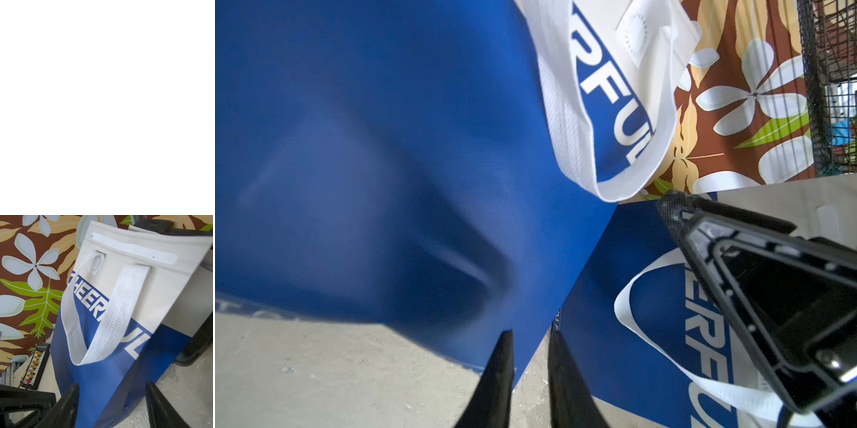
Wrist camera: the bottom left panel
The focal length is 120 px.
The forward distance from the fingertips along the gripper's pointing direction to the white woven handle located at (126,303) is 4 centimetres.
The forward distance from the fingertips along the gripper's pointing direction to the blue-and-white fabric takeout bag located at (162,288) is 4 centimetres.
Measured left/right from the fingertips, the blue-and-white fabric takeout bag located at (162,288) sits 4 centimetres to the right.
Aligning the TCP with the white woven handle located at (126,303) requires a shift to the right.
